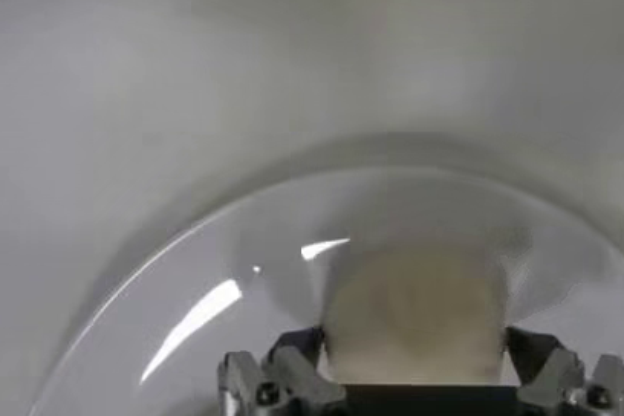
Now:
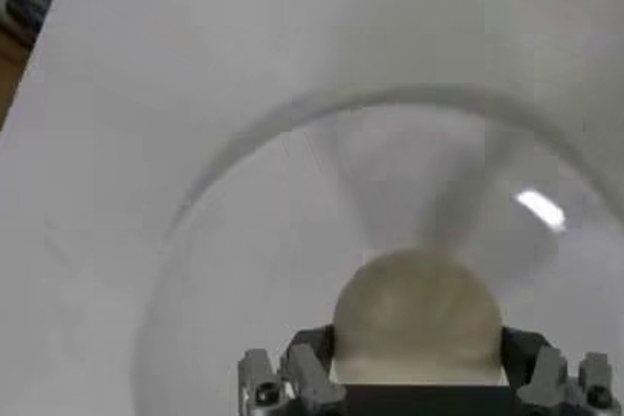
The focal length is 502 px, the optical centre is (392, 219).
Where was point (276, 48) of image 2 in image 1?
[90, 175]
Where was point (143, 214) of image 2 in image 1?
out of view
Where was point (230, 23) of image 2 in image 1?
[24, 168]
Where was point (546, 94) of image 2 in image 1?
[435, 103]
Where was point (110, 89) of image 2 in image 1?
out of view
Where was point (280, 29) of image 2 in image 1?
[88, 152]
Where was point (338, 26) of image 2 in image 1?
[156, 122]
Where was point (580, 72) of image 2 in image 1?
[464, 64]
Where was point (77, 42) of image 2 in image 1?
out of view
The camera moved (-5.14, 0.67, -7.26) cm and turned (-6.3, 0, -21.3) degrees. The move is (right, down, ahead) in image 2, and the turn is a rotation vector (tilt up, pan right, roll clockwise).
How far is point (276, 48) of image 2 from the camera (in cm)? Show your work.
Same point in image 1: (90, 175)
Lens distortion: small
With the camera's turn undone = (90, 175) rotated by (6.3, 0, 21.3) degrees = (129, 9)
Shift in x = 129 - 276 = -147 px
Pixels from centre = 129 - 392 = -263 px
Depth = (focal length * move right - pixels from centre * move ahead) / shift = (502 * (-5.14) - (-263) * (-7.26)) / (-147) = (-2580.28 - 1909.38) / (-147) = -4489.66 / (-147) = 30.5 cm
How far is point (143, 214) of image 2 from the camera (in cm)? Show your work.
Same point in image 1: out of view, so can't triangulate
Depth ≈ 30.6 cm
